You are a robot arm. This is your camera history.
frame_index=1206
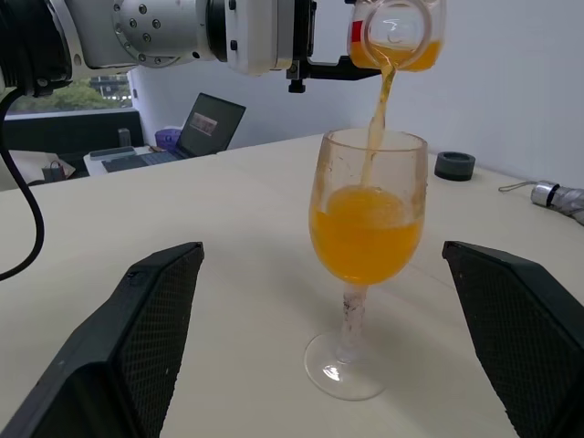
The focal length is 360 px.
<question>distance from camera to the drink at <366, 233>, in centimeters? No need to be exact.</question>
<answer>Around 20 centimetres.</answer>
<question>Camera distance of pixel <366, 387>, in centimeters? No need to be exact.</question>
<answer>Around 26 centimetres.</answer>
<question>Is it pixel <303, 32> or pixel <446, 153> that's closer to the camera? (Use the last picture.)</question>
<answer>Pixel <303, 32>.</answer>
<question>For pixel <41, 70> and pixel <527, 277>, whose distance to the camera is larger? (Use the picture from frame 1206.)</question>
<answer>Pixel <41, 70>.</answer>
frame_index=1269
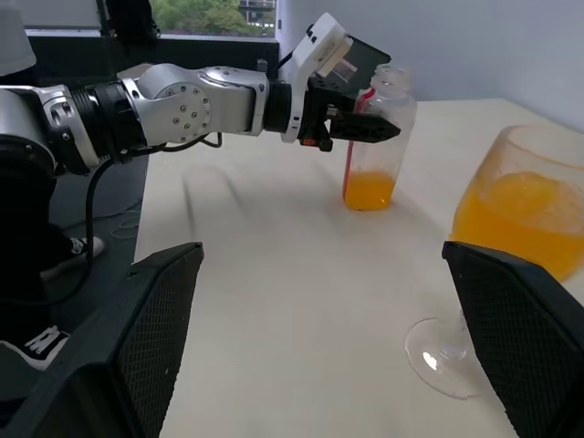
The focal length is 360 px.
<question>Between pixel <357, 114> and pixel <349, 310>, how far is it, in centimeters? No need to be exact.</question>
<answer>Around 19 centimetres.</answer>
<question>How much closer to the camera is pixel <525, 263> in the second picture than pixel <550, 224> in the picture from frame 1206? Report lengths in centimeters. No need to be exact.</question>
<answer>41 centimetres.</answer>
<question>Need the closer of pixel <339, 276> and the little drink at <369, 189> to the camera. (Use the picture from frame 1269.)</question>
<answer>Pixel <339, 276>.</answer>
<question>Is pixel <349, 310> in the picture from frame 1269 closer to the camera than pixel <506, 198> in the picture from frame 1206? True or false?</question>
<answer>True.</answer>
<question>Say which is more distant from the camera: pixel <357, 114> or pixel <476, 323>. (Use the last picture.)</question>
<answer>Pixel <357, 114>.</answer>
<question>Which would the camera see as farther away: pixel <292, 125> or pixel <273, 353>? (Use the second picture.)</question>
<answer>Pixel <292, 125>.</answer>
